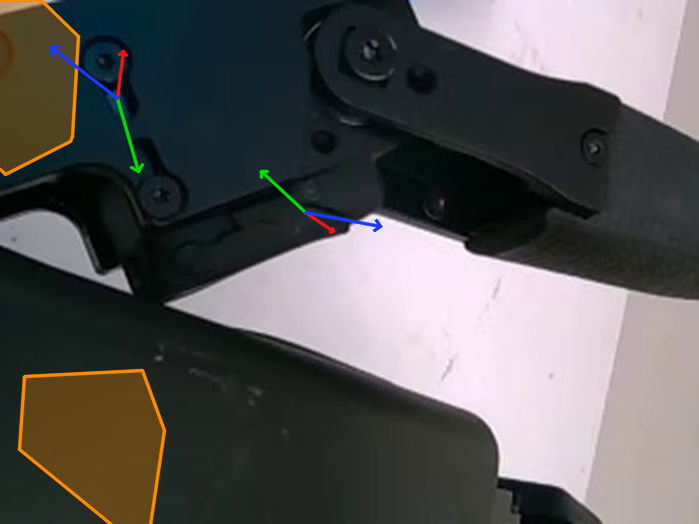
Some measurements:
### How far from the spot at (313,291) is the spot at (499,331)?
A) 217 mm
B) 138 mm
B

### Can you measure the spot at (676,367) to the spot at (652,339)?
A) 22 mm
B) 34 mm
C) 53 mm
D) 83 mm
A

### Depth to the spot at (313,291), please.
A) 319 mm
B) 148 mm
A

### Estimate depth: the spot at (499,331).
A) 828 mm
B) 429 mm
B

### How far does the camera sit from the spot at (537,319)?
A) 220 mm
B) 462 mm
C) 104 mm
B

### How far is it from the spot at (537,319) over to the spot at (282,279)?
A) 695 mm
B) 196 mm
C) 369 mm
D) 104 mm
B

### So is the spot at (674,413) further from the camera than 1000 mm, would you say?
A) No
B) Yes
A

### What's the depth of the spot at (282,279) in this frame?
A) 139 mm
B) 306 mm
B

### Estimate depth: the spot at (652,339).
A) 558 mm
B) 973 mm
A

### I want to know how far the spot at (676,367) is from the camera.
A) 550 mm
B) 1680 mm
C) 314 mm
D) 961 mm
A

